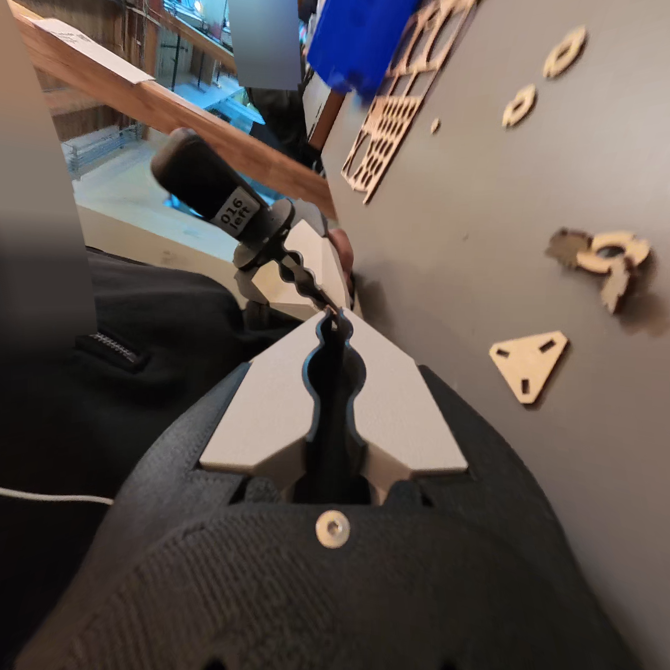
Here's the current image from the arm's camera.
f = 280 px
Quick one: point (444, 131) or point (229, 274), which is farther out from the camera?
point (229, 274)

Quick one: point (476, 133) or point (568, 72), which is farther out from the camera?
point (476, 133)

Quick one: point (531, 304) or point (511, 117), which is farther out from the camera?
point (511, 117)

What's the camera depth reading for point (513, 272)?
5.2 in

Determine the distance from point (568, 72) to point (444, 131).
3.7 in

